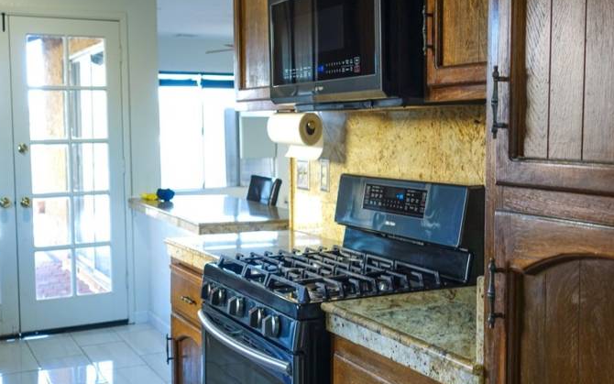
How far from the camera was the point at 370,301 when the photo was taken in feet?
6.01

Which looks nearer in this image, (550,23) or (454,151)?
(550,23)

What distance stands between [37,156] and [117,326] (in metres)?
1.27

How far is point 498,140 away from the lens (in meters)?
1.21

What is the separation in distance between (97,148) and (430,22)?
360cm

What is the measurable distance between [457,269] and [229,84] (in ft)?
25.4

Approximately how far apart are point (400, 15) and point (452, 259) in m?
0.69

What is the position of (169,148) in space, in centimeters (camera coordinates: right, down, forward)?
(-174, -55, 940)

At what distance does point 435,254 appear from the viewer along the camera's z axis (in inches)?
84.3

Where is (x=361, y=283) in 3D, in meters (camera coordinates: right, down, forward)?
(0.15, 0.24, 1.97)

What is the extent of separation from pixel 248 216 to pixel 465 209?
1812 millimetres

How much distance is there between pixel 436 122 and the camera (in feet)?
7.48

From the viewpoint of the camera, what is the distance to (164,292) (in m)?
4.81

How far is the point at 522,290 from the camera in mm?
1193

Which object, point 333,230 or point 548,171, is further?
point 333,230

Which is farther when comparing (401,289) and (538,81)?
(401,289)

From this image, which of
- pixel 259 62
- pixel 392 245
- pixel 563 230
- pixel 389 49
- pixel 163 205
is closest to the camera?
pixel 563 230

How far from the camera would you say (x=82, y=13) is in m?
4.92

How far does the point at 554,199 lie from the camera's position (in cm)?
112

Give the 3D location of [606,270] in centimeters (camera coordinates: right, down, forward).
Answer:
(43, 11, 105)

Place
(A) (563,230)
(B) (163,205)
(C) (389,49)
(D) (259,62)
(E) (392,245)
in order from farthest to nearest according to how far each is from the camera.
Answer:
(B) (163,205) > (D) (259,62) > (E) (392,245) > (C) (389,49) > (A) (563,230)

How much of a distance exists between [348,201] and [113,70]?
303cm

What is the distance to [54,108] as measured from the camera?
490 centimetres
